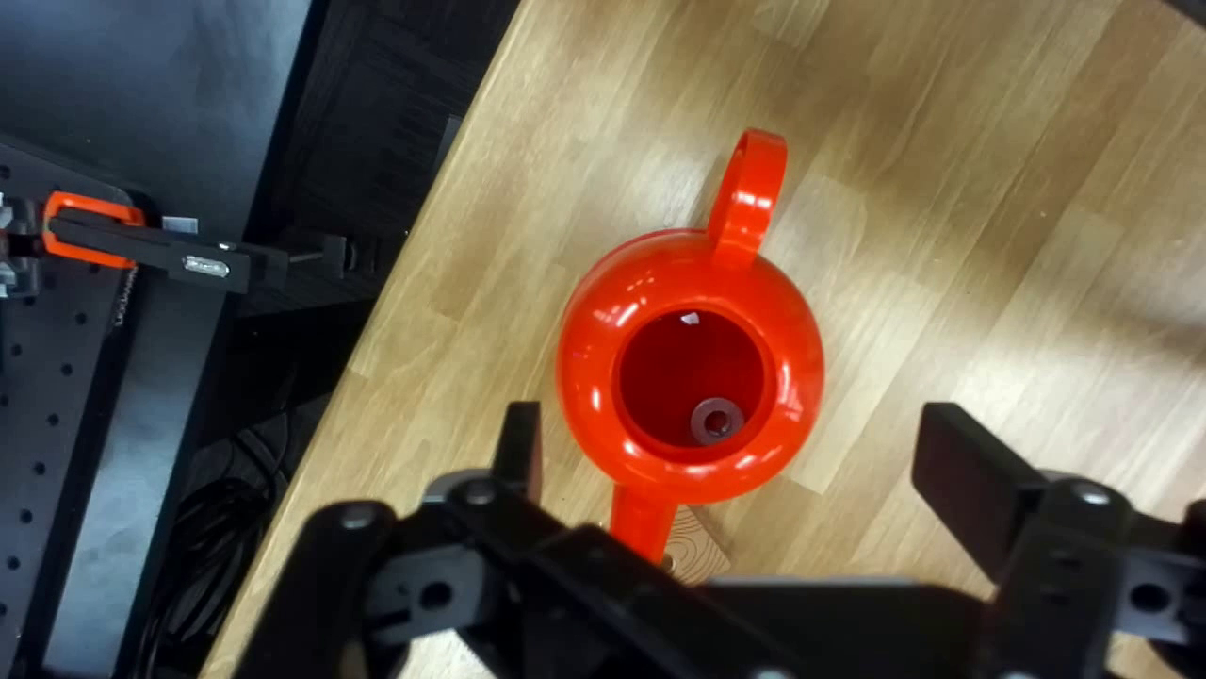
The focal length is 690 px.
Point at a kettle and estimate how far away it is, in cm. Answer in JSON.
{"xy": [689, 347], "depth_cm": 30.6}
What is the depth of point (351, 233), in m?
1.026
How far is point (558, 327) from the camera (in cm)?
31.9
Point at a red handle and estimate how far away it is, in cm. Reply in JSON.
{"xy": [756, 171], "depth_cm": 21.7}
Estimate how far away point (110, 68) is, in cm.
30.9
